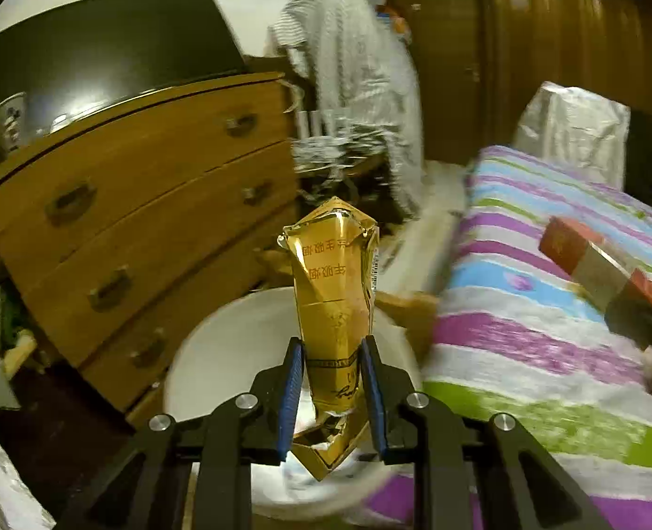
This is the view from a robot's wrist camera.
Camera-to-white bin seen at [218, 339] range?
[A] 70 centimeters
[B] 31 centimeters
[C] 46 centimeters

B

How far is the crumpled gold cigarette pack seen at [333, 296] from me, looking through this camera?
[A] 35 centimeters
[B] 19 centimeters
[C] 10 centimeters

C

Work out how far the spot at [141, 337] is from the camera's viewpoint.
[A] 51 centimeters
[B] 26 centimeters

A

